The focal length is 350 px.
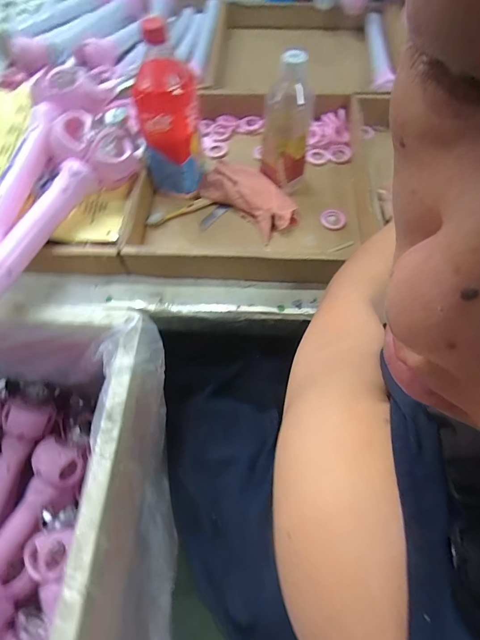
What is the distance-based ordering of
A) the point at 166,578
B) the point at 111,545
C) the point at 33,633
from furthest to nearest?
the point at 33,633
the point at 166,578
the point at 111,545

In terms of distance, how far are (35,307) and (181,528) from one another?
342 mm

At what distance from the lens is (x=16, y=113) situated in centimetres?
56.4

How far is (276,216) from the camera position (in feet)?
1.751

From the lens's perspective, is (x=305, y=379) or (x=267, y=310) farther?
(x=267, y=310)

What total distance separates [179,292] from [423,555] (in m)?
0.436

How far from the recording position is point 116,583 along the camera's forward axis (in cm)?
43.7

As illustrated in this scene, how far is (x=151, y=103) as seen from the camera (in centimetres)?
45.0

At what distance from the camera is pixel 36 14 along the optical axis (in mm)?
746

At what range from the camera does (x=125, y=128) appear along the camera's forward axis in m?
0.514

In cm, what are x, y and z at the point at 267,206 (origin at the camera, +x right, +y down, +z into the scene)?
(4.1, -17.4, 54.1)

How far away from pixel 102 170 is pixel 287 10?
66.3cm

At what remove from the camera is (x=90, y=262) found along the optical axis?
47.9 centimetres

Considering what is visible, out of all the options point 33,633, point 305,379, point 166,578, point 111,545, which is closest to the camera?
point 305,379

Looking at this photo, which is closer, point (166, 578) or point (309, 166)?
point (166, 578)

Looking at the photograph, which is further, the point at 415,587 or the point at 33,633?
the point at 33,633

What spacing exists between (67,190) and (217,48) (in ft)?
1.678

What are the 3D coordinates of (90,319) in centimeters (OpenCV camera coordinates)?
(-19.0, 0.0, 45.0)

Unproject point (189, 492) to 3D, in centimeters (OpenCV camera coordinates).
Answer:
(-6.6, 22.4, 45.7)

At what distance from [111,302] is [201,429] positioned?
220 millimetres

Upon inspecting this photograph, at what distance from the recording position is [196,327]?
51.1cm

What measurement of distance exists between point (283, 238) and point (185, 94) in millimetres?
231

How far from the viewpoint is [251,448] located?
484mm
